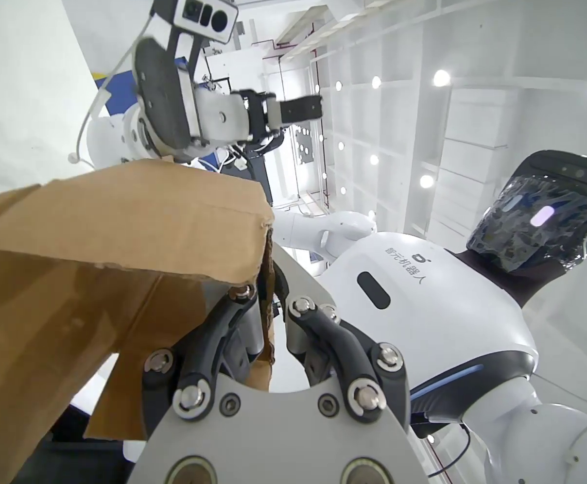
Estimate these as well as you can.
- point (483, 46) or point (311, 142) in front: point (483, 46)
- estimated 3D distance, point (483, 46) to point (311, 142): 4.80 meters
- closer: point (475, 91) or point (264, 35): point (475, 91)
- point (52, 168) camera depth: 0.33 meters
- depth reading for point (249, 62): 6.43 meters
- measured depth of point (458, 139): 5.03 meters
